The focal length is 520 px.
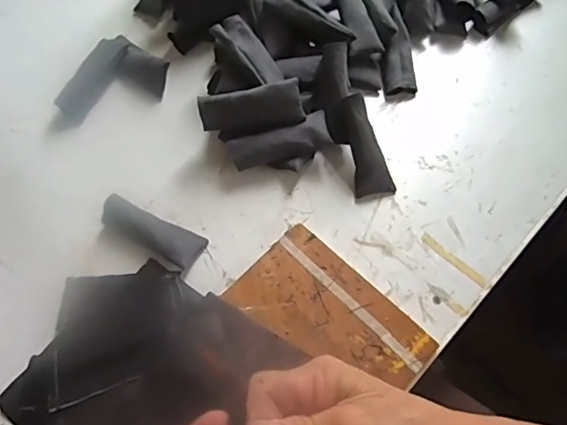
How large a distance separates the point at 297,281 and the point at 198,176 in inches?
6.43

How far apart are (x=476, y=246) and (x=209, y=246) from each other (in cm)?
26.9

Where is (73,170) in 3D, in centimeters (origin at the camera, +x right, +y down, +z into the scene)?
(-23.1, -4.6, 57.0)

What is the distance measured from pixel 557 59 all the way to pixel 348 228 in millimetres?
337

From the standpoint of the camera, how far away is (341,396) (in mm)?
276

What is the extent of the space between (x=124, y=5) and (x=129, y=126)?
18.8cm

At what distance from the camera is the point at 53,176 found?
56.6cm

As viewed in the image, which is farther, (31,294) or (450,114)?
(450,114)

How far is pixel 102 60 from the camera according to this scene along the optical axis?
0.61 metres

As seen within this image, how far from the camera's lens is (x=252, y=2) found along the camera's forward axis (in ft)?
1.89

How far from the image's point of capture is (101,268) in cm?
52.0

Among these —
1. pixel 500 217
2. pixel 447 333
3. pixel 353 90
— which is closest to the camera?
pixel 447 333

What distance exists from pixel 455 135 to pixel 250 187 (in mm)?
238

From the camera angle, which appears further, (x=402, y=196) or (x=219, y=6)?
(x=219, y=6)

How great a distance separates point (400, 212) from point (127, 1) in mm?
444

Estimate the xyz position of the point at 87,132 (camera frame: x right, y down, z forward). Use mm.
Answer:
(-224, -91, 589)

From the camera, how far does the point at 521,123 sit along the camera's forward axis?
0.58m

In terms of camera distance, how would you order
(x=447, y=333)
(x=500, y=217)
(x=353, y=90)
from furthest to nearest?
(x=353, y=90) > (x=500, y=217) > (x=447, y=333)

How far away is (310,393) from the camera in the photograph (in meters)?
0.28

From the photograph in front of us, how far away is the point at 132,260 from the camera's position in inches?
20.61

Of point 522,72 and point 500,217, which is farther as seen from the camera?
point 522,72

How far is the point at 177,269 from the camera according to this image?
0.51 metres

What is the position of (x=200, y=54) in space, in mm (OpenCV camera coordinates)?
(-100, -190, 626)
